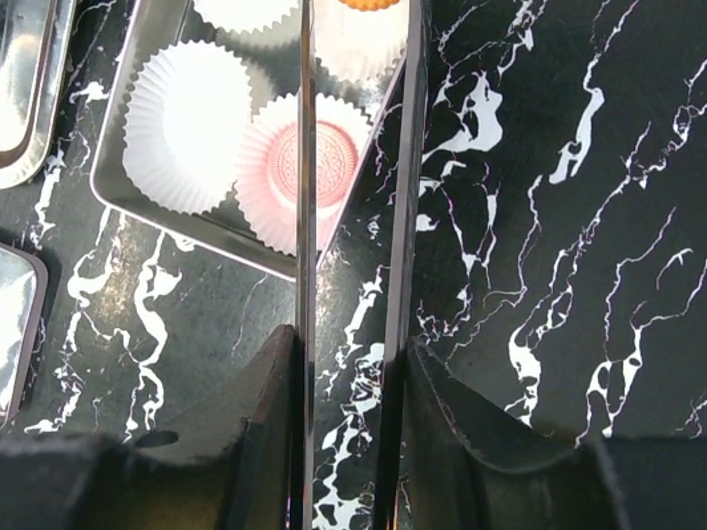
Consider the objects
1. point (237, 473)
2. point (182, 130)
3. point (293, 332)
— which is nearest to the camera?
point (237, 473)

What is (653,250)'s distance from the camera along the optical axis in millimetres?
287

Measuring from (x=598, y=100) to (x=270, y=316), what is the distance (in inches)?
8.46

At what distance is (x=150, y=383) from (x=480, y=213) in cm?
22.3

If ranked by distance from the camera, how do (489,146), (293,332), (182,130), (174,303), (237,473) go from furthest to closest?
(174,303) → (489,146) → (182,130) → (293,332) → (237,473)

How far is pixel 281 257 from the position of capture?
27.0 centimetres

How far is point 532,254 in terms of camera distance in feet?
0.954

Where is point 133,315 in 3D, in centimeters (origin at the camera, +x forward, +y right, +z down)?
(31.1, -13.1, 3.0)

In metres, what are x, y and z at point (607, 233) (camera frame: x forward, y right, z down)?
(0.286, 0.141, -0.018)

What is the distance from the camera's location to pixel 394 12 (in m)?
0.238

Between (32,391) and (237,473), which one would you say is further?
(32,391)

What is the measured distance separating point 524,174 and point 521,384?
0.124 metres

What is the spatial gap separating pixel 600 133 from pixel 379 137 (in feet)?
0.384

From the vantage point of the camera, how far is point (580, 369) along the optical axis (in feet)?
1.000

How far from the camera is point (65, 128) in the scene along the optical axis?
0.287 metres

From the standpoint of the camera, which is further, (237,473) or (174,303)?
(174,303)

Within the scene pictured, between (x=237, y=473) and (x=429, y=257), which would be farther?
(x=429, y=257)

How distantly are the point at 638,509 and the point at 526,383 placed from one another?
0.973ft

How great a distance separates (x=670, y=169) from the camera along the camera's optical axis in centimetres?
27.7

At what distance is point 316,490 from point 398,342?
0.243 metres

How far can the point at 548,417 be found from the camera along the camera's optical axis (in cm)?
31.3

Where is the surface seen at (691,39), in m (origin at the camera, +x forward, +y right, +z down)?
(0.262, 0.172, -0.115)

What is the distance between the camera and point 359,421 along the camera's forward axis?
0.319m
